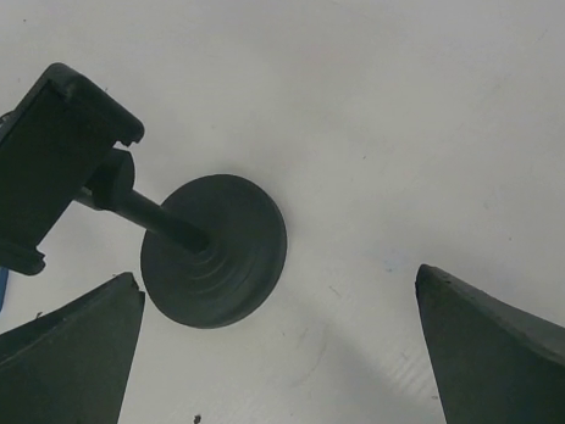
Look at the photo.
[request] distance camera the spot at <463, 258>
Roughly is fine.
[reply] ~28 cm
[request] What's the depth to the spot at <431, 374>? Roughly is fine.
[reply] ~27 cm
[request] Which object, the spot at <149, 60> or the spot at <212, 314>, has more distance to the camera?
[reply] the spot at <149, 60>
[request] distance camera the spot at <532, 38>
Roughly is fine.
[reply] ~32 cm
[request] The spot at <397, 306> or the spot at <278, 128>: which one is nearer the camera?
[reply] the spot at <397, 306>
